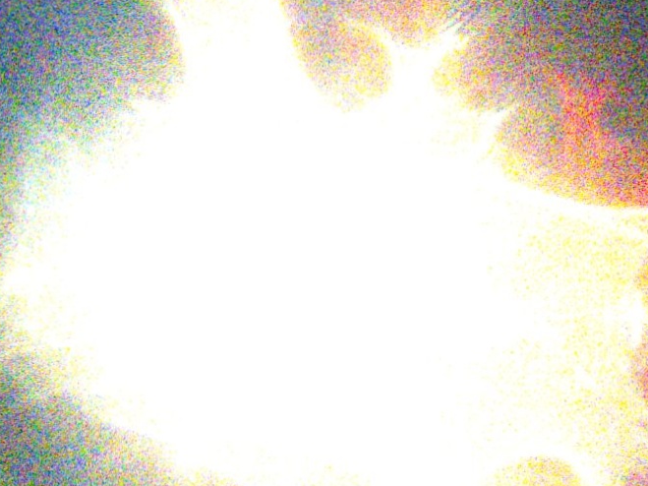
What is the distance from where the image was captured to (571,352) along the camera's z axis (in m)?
34.4

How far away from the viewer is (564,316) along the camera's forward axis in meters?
34.4

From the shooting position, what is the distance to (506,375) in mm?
34420

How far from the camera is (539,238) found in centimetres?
3444

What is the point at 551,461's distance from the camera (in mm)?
34361

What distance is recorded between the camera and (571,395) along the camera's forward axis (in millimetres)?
34395

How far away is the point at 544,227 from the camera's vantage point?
34.5m

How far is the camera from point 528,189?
113 feet

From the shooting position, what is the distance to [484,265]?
1356 inches
